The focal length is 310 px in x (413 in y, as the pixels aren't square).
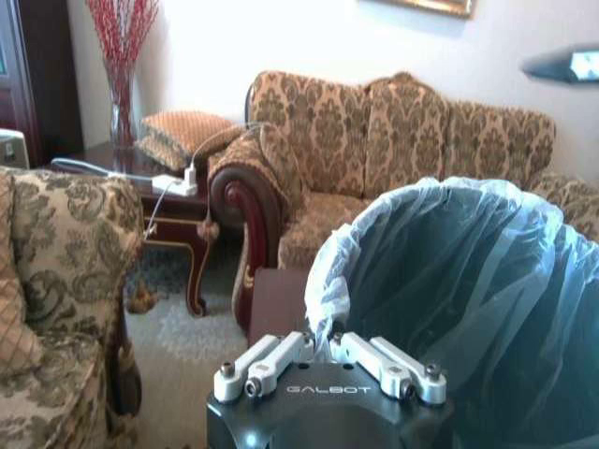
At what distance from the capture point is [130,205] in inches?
36.43

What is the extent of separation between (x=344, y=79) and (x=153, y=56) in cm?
130.9

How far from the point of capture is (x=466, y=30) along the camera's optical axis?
2.15 meters

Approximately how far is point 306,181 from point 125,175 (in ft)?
3.26

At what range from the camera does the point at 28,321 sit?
30.00 inches

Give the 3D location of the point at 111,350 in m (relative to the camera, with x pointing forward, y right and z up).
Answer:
(0.864, -0.552, -0.269)

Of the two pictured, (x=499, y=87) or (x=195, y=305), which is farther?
(x=499, y=87)

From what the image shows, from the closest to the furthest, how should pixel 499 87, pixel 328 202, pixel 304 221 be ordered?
pixel 304 221
pixel 328 202
pixel 499 87

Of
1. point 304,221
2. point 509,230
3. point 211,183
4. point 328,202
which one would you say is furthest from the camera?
point 328,202

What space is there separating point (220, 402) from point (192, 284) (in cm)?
151.4

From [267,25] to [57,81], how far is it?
1.32 meters

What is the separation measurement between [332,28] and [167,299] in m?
1.67

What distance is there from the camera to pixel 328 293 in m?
0.19

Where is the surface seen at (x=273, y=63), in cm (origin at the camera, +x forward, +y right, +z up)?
(208.7, -20.8, 84.0)

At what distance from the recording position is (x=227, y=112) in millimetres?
2136

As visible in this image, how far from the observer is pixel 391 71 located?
2.17m

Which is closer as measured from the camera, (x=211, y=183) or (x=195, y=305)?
(x=211, y=183)

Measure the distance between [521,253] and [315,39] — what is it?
208.3cm

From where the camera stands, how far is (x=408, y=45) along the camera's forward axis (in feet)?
7.04

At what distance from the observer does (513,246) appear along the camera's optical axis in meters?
0.24

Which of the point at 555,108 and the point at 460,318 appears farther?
the point at 555,108

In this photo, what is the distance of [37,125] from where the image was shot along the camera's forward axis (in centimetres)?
170.2

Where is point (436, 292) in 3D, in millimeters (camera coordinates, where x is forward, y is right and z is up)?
(252, 111, -42)
